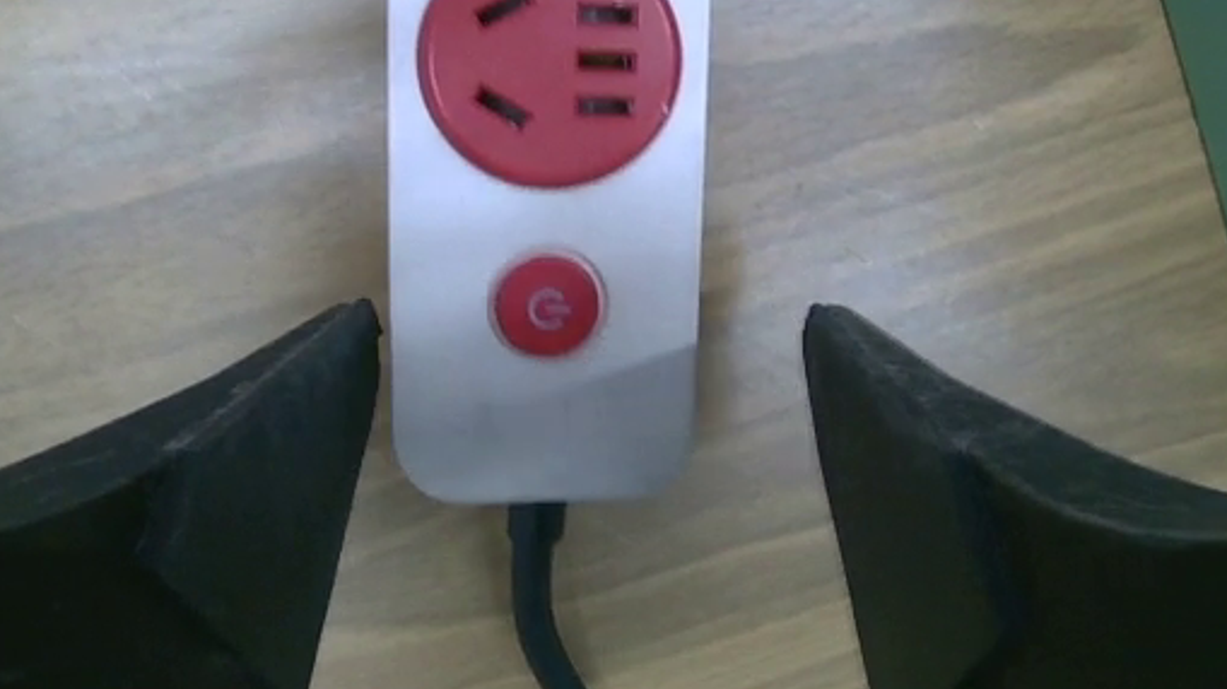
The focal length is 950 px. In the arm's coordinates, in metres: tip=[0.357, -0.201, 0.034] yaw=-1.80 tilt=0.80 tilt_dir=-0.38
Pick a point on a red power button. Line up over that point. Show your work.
Red power button: pixel (550, 295)
Going straight down, the gripper lands at: (591, 320)
Offset right in the picture ≈ -0.008 m
Offset up in the picture ≈ 0.006 m
Picture right, in the arm's axes = (cos(yaw), sin(yaw)) = (cos(-1.80), sin(-1.80)) = (-0.227, -0.974)
Picture up, in the arm's axes = (-sin(yaw), cos(yaw)) = (0.974, -0.227)
Move = offset right × picture right + offset up × picture up = -0.008 × (-0.227, -0.974) + 0.006 × (0.974, -0.227) = (0.008, 0.006) m
New position = tip + move = (0.357, -0.201) + (0.008, 0.006) = (0.365, -0.195) m
Length of the move = √(0.008² + 0.006²) = 0.010 m
Lined up before moving (within 0.02 m)? 0.010 < 0.02, so yes
